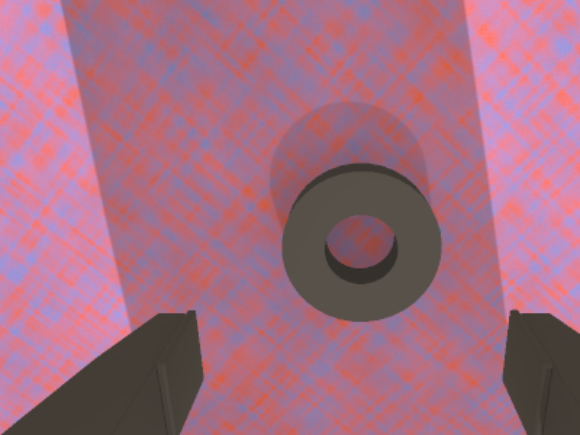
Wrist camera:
> Guess how far the spot at pixel (538,413) is from the lens. In centimetres, please. Answer in JSON.
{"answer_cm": 8.8}
> depth from camera for the spot at pixel (196,5)
In centimetres, please. Answer in JSON.
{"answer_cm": 22.3}
> Tell me how far into the scene the spot at pixel (564,13) sits, measured from the camera. In centimetres, please. Answer in JSON.
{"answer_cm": 20.8}
> How far off is the spot at pixel (196,5) from the spot at pixel (412,241)? In centimetres, please. Answer in JSON.
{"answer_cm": 13.3}
> Which of the spot at pixel (189,287) or the spot at pixel (412,241) is the shorter distance from the camera? Answer in JSON.
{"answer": "spot at pixel (412,241)"}
